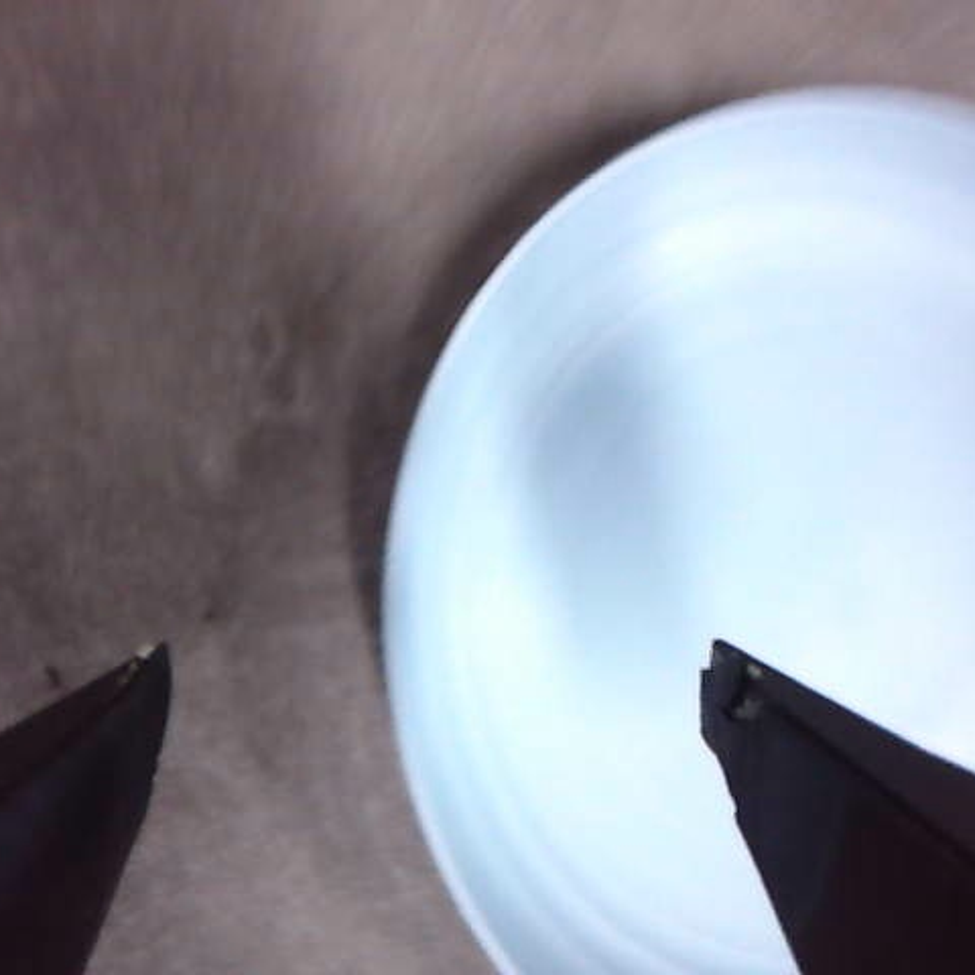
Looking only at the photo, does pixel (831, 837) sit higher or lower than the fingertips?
lower

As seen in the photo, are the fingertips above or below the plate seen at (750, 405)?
below

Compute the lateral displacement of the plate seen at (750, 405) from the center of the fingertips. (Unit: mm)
69 mm to the right

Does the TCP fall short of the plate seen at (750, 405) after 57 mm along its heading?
yep

